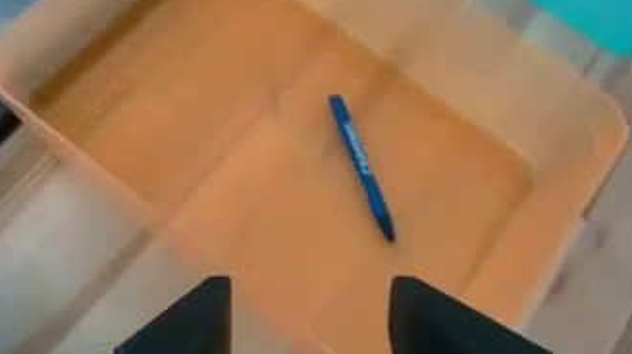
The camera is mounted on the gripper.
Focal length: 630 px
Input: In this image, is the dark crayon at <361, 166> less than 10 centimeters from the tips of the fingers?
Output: No
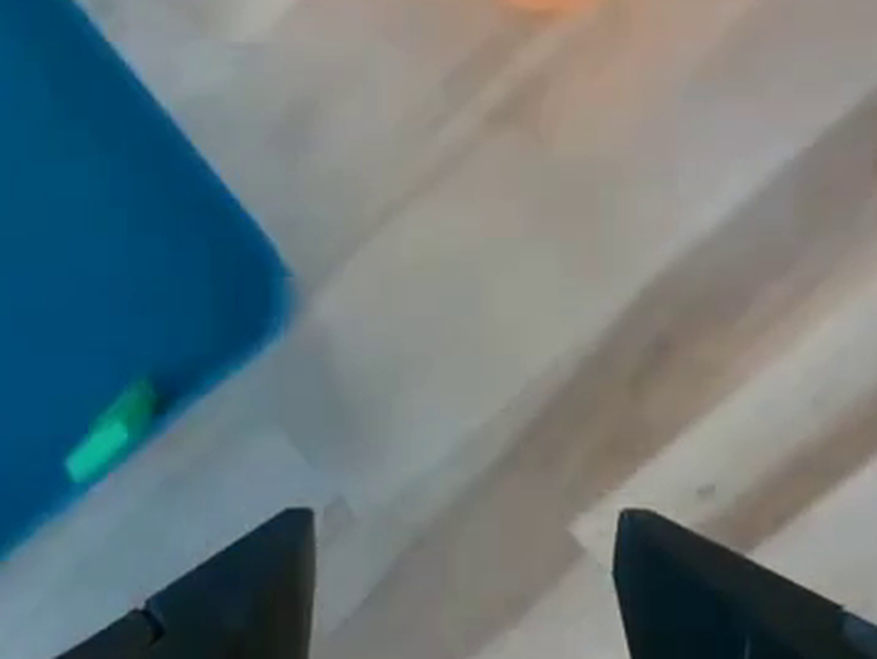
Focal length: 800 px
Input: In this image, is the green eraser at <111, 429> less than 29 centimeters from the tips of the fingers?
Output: Yes
